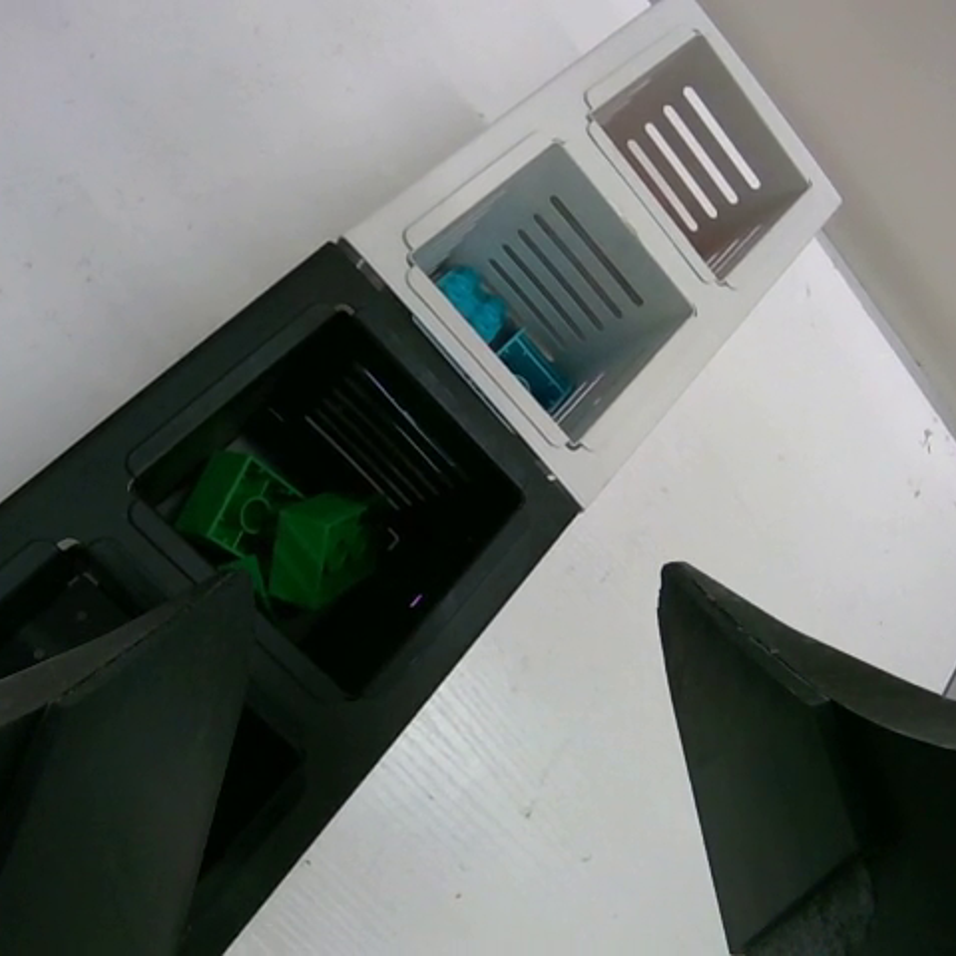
What distance along the pointing axis separates the jaws from the green lego at <323, 556> (metres)? 0.071
So is the green lego at <323, 556> left of the fingers, or right of them? left
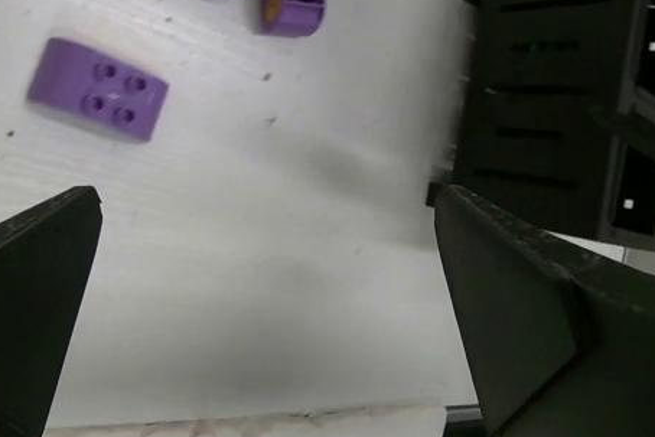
What distance along the pointing axis separates the jaws from the purple lego at <81, 81> (metres)? 0.098
So is the purple lego at <81, 81> left of the fingers, or right of them? left
